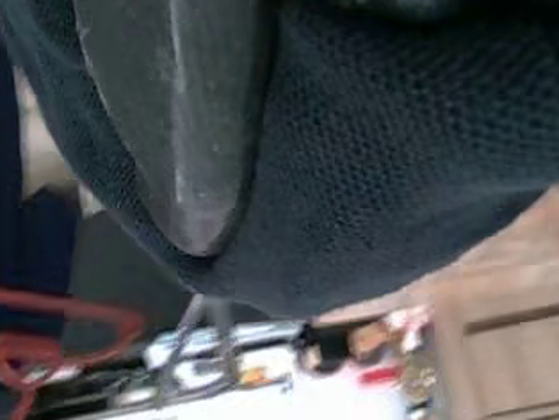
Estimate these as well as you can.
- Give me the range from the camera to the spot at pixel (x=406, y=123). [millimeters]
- About 64 millimeters.
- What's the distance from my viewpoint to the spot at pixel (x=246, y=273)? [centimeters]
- It's 10.8 centimeters away.
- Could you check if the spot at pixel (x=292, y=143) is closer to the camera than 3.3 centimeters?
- no
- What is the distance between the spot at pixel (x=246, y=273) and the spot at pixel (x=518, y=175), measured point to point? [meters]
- Roughly 0.050 meters.
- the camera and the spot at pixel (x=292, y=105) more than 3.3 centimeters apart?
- yes
